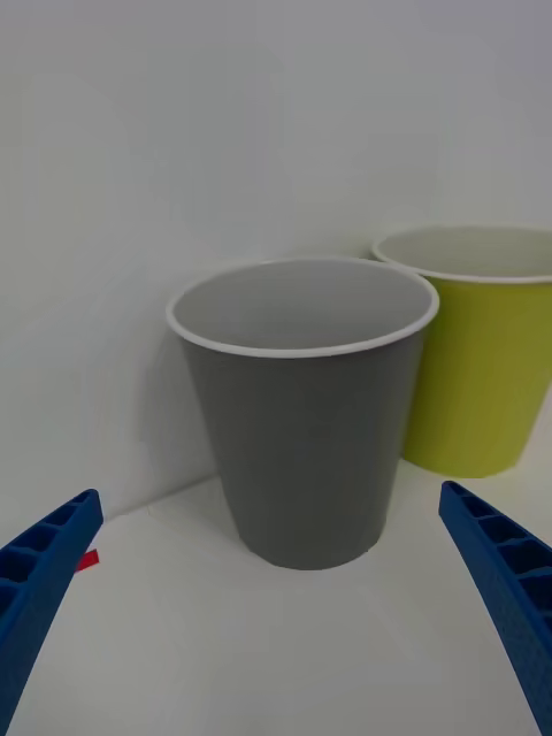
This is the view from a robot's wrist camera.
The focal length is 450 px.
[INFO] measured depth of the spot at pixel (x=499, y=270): 51.7 centimeters.
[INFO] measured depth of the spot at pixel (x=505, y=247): 51.1 centimeters.
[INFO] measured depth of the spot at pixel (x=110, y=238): 36.8 centimeters.
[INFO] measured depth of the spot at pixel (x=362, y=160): 45.8 centimeters.
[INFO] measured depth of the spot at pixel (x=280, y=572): 39.6 centimeters.
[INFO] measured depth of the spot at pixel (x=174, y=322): 32.1 centimeters.
